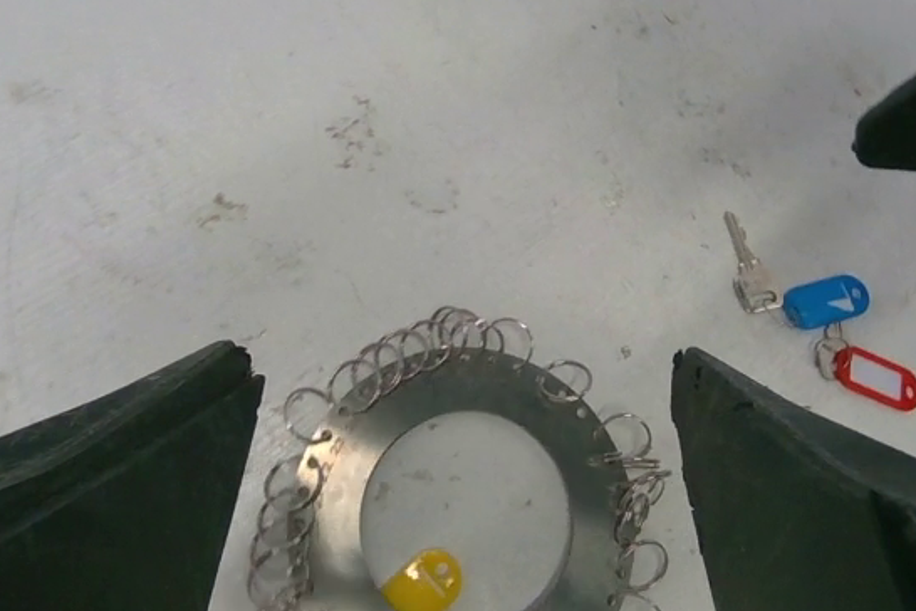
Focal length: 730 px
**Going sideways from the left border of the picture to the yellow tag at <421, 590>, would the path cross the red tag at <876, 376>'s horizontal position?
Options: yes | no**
no

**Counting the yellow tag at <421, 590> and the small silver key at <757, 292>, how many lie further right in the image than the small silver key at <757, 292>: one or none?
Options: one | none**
none

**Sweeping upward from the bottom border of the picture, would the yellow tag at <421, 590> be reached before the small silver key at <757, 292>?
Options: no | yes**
yes

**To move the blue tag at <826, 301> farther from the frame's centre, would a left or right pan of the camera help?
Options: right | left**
left

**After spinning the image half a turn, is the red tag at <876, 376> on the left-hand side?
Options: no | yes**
yes

